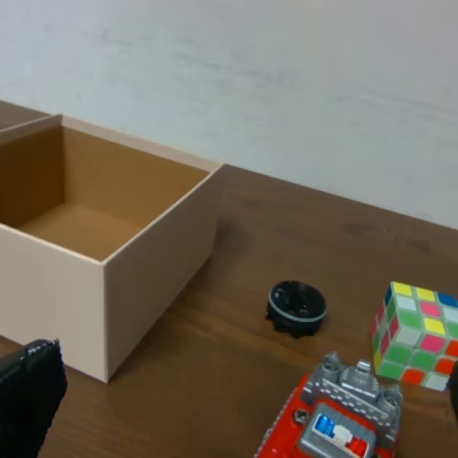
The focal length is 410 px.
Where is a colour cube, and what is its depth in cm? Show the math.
Position in the image: (419, 331)
Endpoints: (410, 382), (432, 292)
Size in the image = sqrt((432 - 410)**2 + (382 - 292)**2) = 93 px
Actual size ~ 7.4 cm
Distance = focal length * actual size / size in the image = 410 * 7.4 / 93 = 32.6 cm
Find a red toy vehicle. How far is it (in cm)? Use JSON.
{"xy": [337, 421], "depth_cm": 21.0}
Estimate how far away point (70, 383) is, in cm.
27.5
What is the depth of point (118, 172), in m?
0.423
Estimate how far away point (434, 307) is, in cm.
32.7
